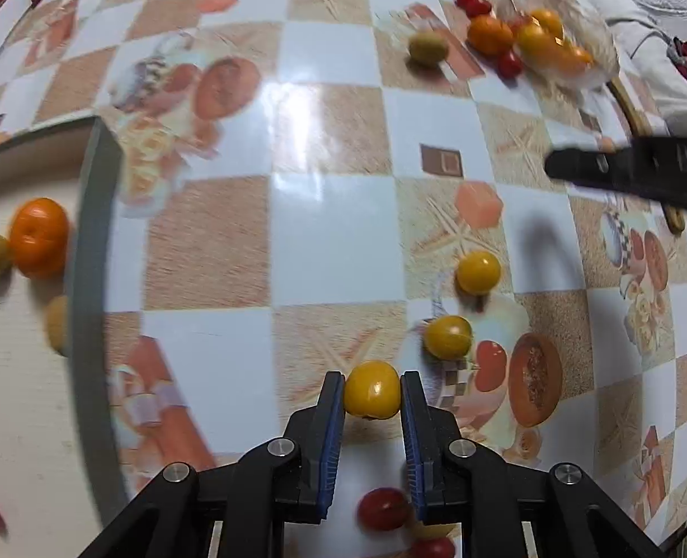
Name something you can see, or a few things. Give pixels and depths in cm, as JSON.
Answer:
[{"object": "yellow cherry tomato", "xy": [371, 389], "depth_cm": 11.2}]

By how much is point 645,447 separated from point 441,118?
29.5 cm

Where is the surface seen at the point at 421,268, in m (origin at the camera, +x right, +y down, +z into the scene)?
(0.039, -0.006, 0.170)

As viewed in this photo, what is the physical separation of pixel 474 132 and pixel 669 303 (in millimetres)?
230

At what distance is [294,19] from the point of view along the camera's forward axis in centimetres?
19.6

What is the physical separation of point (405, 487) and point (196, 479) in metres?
0.12

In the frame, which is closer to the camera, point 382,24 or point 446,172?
point 446,172

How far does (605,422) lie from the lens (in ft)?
0.55

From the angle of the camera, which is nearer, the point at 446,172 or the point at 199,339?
the point at 199,339

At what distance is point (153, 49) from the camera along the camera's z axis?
0.18 meters

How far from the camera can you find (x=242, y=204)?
0.537ft

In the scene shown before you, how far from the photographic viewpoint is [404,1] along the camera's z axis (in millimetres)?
218

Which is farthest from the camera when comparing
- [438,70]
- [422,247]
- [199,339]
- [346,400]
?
[438,70]

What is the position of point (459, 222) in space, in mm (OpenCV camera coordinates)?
(62, -31, 179)

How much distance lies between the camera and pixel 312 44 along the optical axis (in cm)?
19.2

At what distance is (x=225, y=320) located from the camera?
15.1 centimetres

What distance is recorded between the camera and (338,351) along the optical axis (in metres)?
0.16

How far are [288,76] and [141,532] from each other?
0.22 metres
